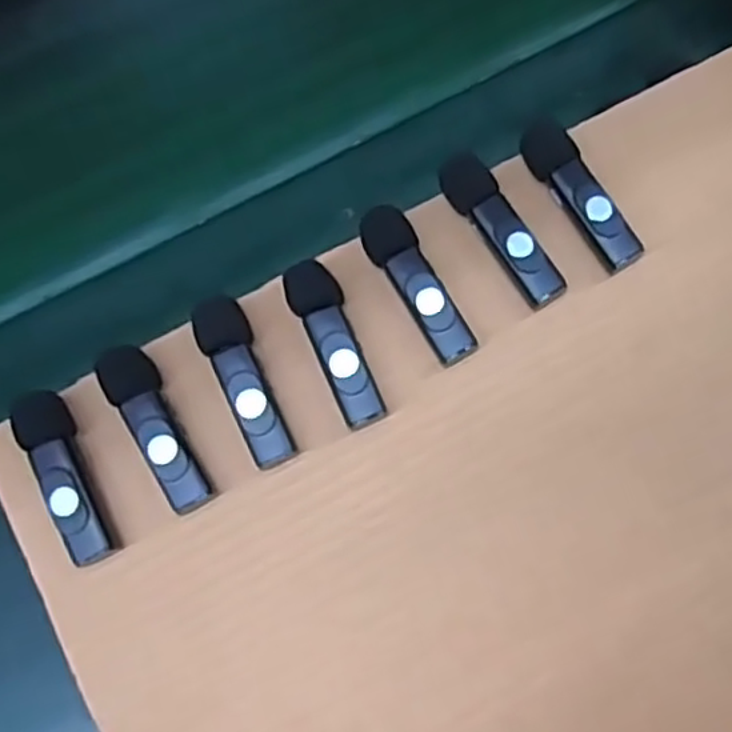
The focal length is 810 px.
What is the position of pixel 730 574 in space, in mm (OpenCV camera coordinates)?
(128, 73, 269)

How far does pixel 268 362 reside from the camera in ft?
1.02

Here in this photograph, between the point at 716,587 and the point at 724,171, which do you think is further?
the point at 724,171

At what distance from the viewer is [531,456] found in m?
0.29

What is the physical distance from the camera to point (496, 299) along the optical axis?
30.8 centimetres

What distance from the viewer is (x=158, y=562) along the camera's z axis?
0.983ft

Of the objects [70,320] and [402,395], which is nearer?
[402,395]

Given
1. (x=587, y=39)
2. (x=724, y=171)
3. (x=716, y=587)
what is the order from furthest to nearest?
(x=587, y=39)
(x=724, y=171)
(x=716, y=587)

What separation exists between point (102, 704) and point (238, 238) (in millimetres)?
202

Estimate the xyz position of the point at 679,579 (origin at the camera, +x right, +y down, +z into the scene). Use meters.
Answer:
(0.110, 0.075, 0.272)

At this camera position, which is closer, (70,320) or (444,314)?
(444,314)

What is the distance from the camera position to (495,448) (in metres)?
0.29

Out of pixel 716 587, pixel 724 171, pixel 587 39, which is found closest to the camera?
pixel 716 587

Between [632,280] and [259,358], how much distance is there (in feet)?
0.47

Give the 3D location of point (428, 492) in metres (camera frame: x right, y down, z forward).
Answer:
(0.024, 0.046, 0.294)

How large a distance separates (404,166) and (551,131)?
0.09 metres

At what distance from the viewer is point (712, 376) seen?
287 millimetres

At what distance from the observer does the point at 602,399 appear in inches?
11.46

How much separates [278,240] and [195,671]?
0.18 m

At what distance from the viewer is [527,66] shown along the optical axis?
39.0cm

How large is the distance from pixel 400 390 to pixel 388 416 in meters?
0.01

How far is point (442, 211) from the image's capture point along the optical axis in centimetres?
31.3

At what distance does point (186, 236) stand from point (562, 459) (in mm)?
208
